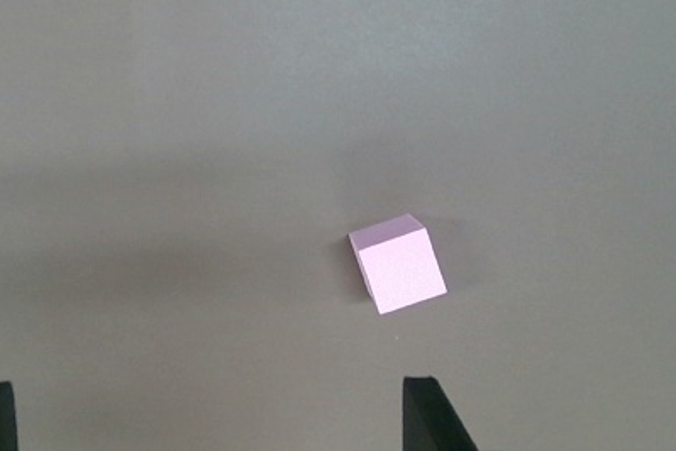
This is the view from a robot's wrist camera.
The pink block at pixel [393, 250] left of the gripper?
No
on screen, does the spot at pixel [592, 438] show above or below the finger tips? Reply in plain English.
The spot at pixel [592, 438] appears below the finger tips in the image.
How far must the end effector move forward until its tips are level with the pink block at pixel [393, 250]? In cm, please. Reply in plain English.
The approach-axis offset between the TCP and the pink block at pixel [393, 250] is 38.2 cm.
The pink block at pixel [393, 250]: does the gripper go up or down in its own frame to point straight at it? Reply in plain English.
In the end effector's frame, pointing straight at the pink block at pixel [393, 250] requires the gripper to move down.
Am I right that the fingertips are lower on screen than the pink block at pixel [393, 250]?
Yes.
